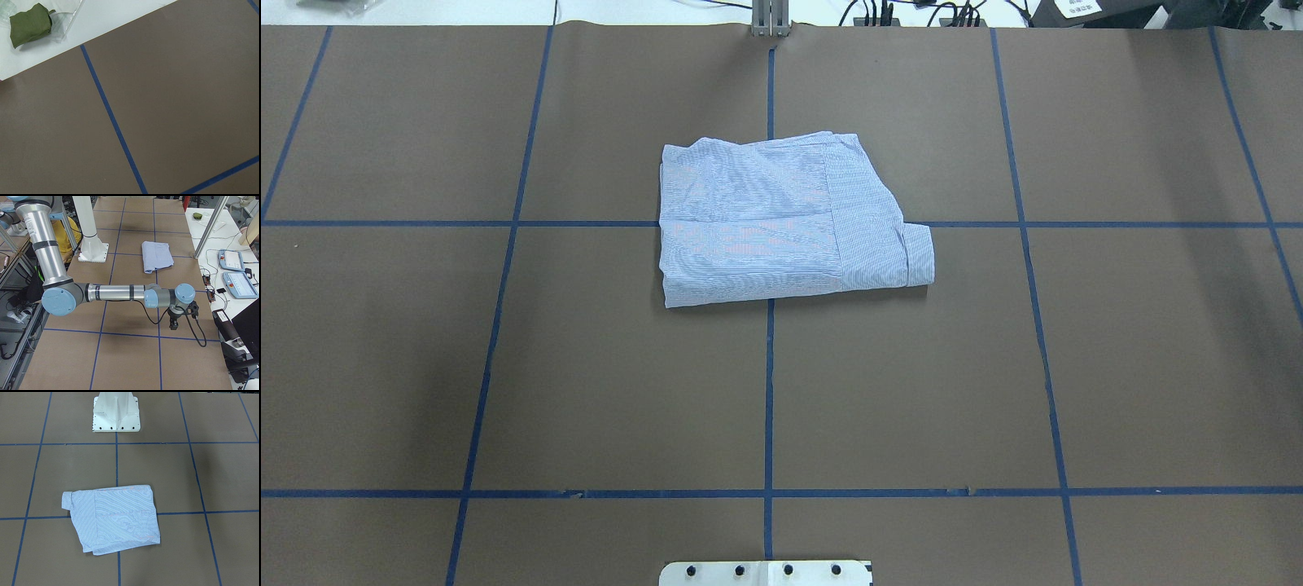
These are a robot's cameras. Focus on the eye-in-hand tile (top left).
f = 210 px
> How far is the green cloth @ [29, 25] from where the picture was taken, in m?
The green cloth @ [29, 25] sits about 0.597 m away.
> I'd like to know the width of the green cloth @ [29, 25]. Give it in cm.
12.4 cm, roughly.
